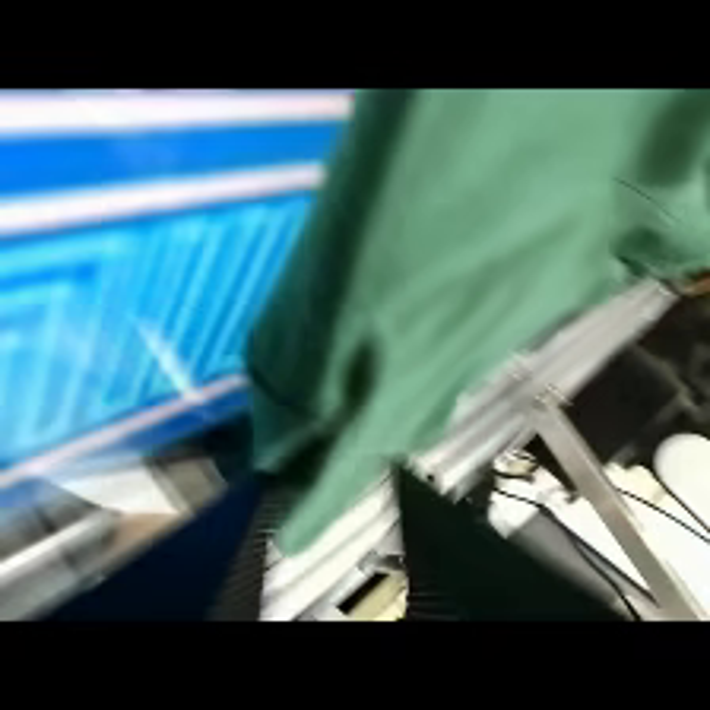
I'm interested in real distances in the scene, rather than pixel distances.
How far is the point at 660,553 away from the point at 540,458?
221mm

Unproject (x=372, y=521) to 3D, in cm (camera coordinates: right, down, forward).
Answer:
(2.2, 8.3, 40.9)

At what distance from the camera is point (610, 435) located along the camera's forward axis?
26.02 inches

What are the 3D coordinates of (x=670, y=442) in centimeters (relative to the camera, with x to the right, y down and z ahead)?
(28.8, 6.4, 64.5)

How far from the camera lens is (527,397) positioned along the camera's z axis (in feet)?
1.767

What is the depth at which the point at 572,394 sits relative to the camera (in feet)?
2.214

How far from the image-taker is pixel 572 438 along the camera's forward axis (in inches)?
20.93

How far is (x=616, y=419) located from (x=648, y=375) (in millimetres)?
48

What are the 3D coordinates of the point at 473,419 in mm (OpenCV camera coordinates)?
(92, 34, 490)

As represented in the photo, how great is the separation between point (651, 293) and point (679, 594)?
382 mm

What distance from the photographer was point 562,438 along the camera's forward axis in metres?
0.528

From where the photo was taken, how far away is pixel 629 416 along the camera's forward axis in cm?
65.2

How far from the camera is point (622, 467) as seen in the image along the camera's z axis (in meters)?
0.676

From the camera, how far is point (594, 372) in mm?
659

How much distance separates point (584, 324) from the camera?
63.1cm
